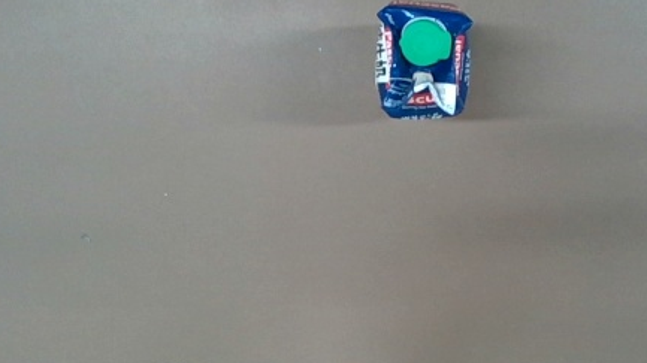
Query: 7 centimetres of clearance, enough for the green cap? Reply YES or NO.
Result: YES.
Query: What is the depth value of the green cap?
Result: 39.9 centimetres.
